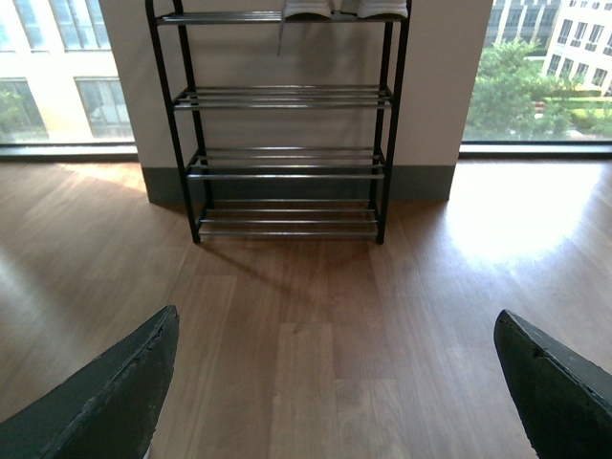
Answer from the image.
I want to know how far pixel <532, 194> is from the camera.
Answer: 119.3 centimetres
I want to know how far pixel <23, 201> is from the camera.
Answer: 120.4 centimetres
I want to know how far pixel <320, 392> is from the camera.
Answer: 64.1 centimetres
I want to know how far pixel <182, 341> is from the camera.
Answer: 73.7 centimetres
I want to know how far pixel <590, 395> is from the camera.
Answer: 6.9 centimetres
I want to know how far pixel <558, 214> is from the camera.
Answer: 108.9 centimetres
